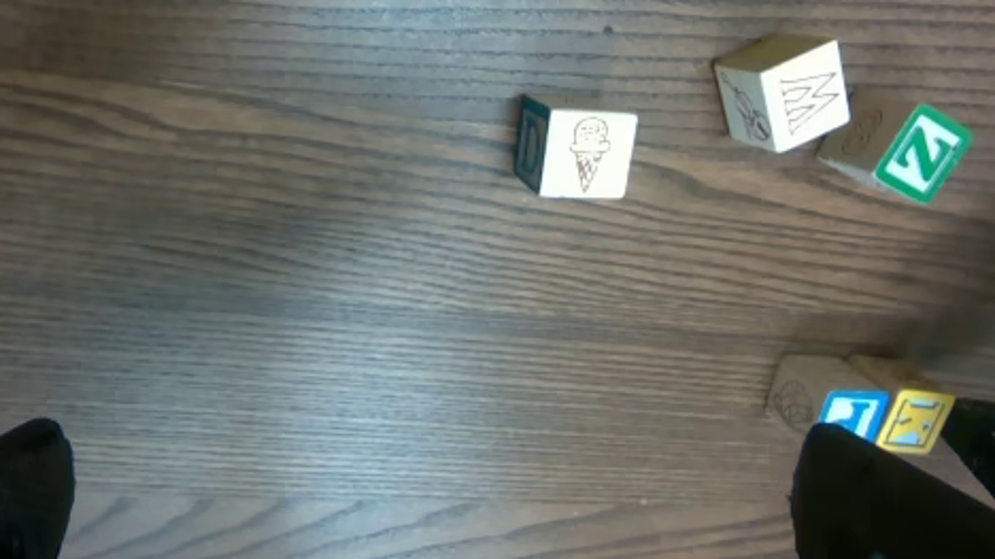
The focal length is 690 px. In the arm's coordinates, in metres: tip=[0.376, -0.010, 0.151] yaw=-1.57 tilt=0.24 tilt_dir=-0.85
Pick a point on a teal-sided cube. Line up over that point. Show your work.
Teal-sided cube: pixel (900, 147)
Where the gripper would land: (340, 179)
Offset right in the picture ≈ 0.198 m
Offset up in the picture ≈ 0.013 m
Picture right, in the arm's axes = (cos(yaw), sin(yaw)) = (cos(-1.57), sin(-1.57)) = (0.001, -1.000)
Picture up, in the arm's axes = (-sin(yaw), cos(yaw)) = (1.000, 0.001)
Move = offset right * picture right + offset up * picture up = 0.198 * (0.001, -1.000) + 0.013 * (1.000, 0.001) = (0.013, -0.198) m
Target = tip + move = (0.376, -0.010) + (0.013, -0.198) = (0.389, -0.208) m
Length of the move = sqrt(0.013^2 + (-0.198)^2) = 0.198 m
Lined up before the move (within 0.02 m)? 0.198 >= 0.02, so no
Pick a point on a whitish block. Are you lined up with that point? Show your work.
Whitish block: pixel (575, 147)
Where the gripper would land: (340, 179)
Offset right in the picture ≈ 0.074 m
Offset up in the picture ≈ 0.016 m
Picture right, in the arm's axes = (cos(yaw), sin(yaw)) = (cos(-1.57), sin(-1.57)) = (0.001, -1.000)
Picture up, in the arm's axes = (-sin(yaw), cos(yaw)) = (1.000, 0.001)
Move = offset right * picture right + offset up * picture up = 0.074 * (0.001, -1.000) + 0.016 * (1.000, 0.001) = (0.016, -0.074) m
Target = tip + move = (0.376, -0.010) + (0.016, -0.074) = (0.392, -0.084) m
Length of the move = sqrt(0.016^2 + (-0.074)^2) = 0.076 m
Lined up (within 0.02 m)? 0.076 >= 0.02, so no
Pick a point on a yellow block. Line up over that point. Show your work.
Yellow block: pixel (919, 413)
Where the gripper would land: (340, 179)
Offset right in the picture ≈ 0.236 m
Offset up in the picture ≈ -0.102 m
Picture right, in the arm's axes = (cos(yaw), sin(yaw)) = (cos(-1.57), sin(-1.57)) = (0.001, -1.000)
Picture up, in the arm's axes = (-sin(yaw), cos(yaw)) = (1.000, 0.001)
Move = offset right * picture right + offset up * picture up = 0.236 * (0.001, -1.000) + (-0.102) * (1.000, 0.001) = (-0.102, -0.236) m
Target = tip + move = (0.376, -0.010) + (-0.102, -0.236) = (0.274, -0.246) m
Length of the move = sqrt((-0.102)^2 + (-0.236)^2) = 0.257 m
Lined up before the move (within 0.02 m)? 0.257 >= 0.02, so no
